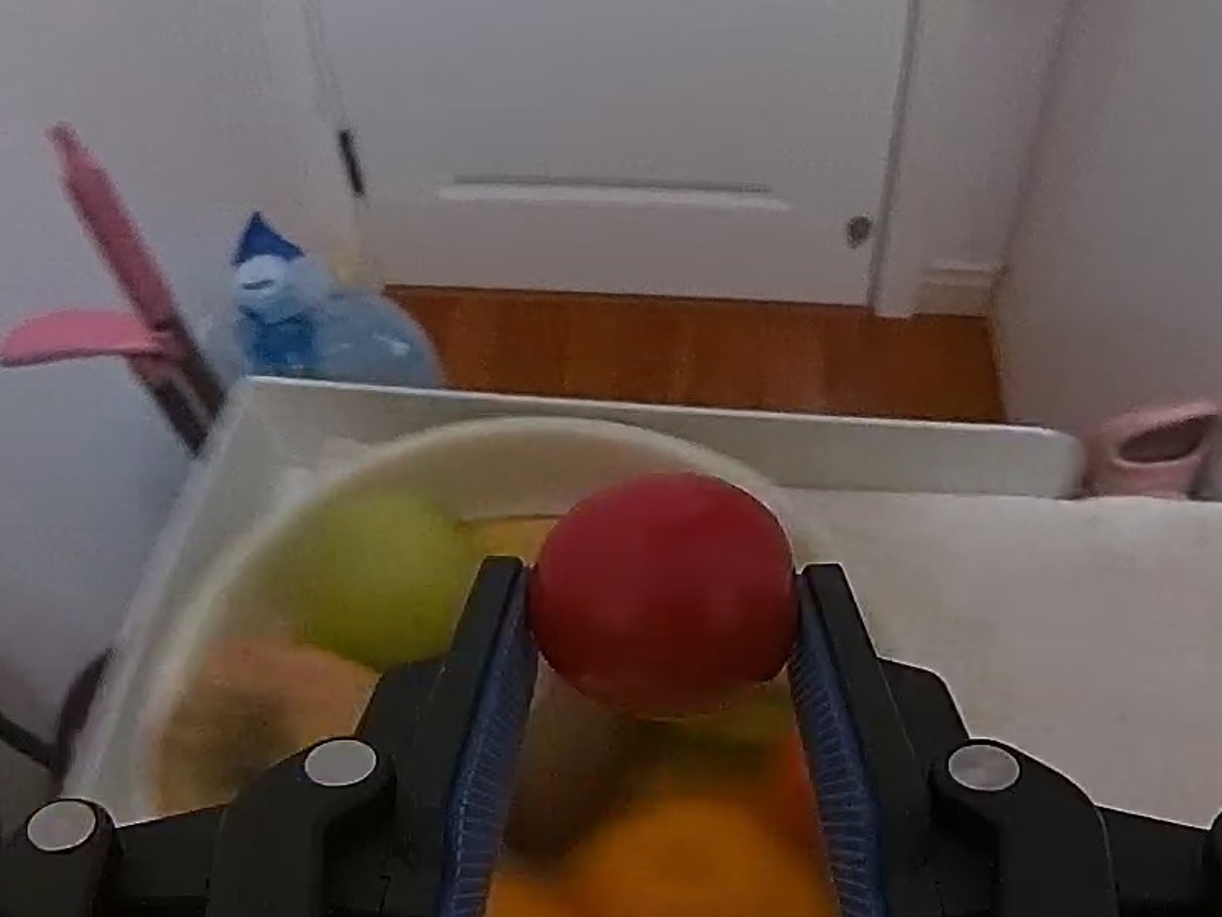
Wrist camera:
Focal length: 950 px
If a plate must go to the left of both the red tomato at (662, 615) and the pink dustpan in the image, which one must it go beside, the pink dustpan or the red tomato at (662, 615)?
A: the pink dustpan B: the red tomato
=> A: the pink dustpan
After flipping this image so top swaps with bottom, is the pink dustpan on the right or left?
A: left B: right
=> A: left
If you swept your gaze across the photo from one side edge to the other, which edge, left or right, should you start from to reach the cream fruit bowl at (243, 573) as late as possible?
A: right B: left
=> A: right
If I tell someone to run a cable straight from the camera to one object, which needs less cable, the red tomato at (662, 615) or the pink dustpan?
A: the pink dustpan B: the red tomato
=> B: the red tomato
